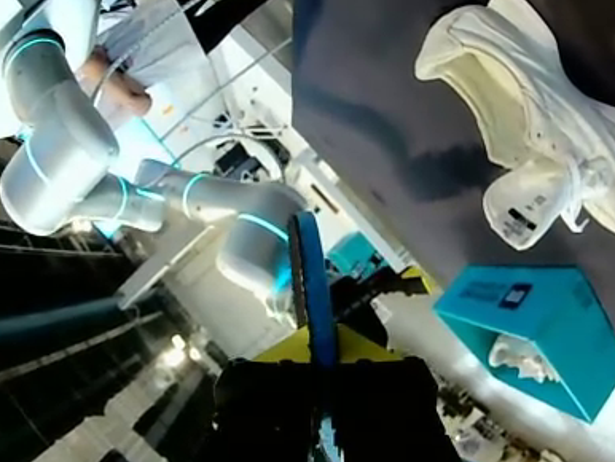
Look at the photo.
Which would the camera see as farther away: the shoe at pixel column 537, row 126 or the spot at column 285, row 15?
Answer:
The spot at column 285, row 15.
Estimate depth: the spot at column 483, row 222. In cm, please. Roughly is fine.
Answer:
Approx. 55cm.
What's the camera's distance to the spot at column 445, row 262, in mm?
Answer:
Approx. 856mm.
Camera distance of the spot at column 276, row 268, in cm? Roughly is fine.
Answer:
Approx. 52cm.
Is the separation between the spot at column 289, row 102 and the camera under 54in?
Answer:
No.
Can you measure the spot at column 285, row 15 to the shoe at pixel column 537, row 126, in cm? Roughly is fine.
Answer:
Approx. 229cm.
